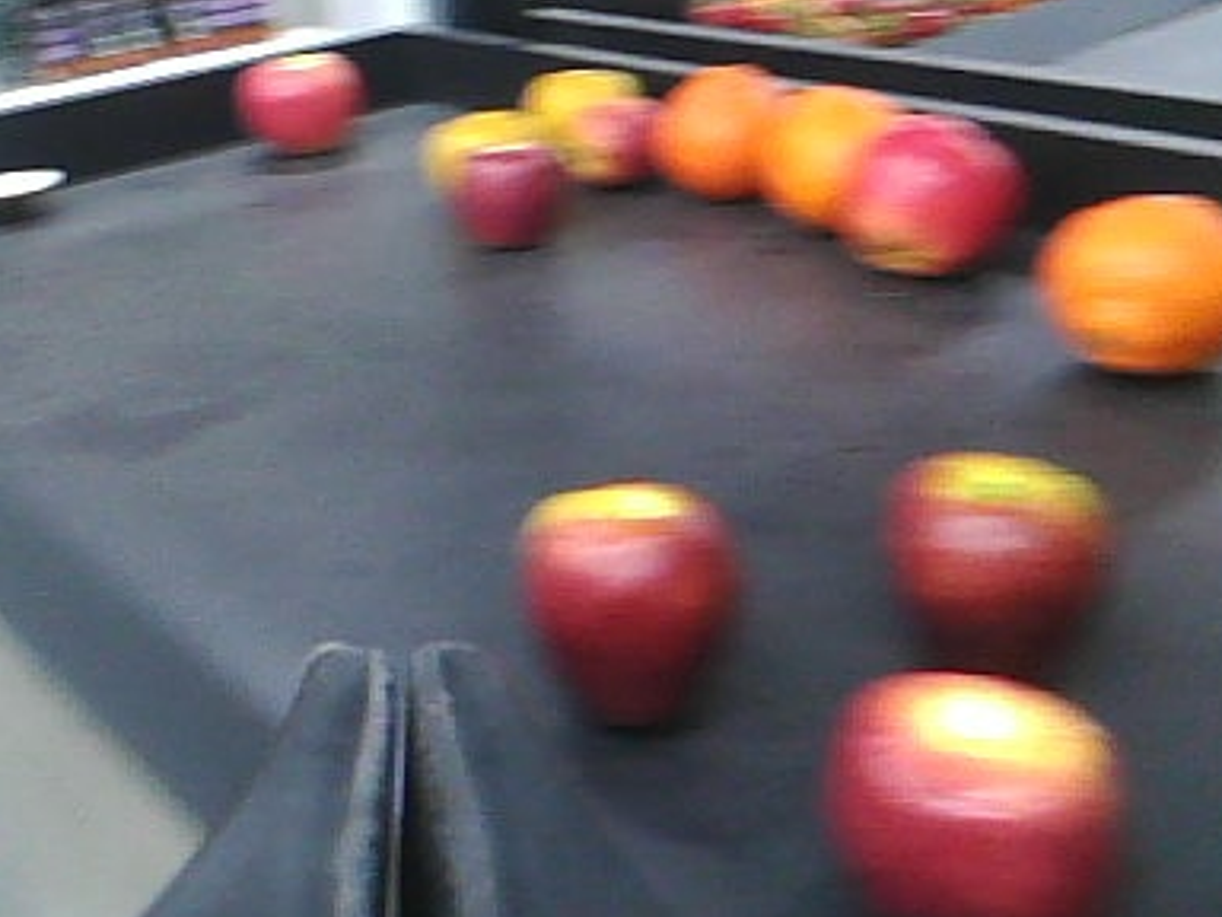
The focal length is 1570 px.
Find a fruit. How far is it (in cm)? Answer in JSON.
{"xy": [972, 794], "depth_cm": 42.2}
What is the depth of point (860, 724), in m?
0.46
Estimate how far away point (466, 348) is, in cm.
93.4
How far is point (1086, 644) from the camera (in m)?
0.59
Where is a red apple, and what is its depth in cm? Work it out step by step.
Position in the image: (937, 189)
Edges: (853, 171), (1013, 224)
Size in the image = √((1013 − 853)² + (224 − 171)²) = 169 px
Physical size ≈ 9.8 cm
Distance from the camera = focal length × physical size ÷ size in the image = 1570 × 9.8 ÷ 169 = 91.0 cm
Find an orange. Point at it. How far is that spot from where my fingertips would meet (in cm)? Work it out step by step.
Where the fingertips would meet: at (397, 767), depth ≈ 12.0 cm
Orange: at (1156, 278), depth ≈ 77.0 cm
Forward = object depth − fingertip depth = 77.0 − 12.0 = 65.0 cm
Right of the fingertips ≈ 37.0 cm
Down from the fingertips ≈ -7.8 cm
Distance = √(forward² + right² + down²) = √(65.0² + 37.0² + (-7.8)²) = 75.2 cm
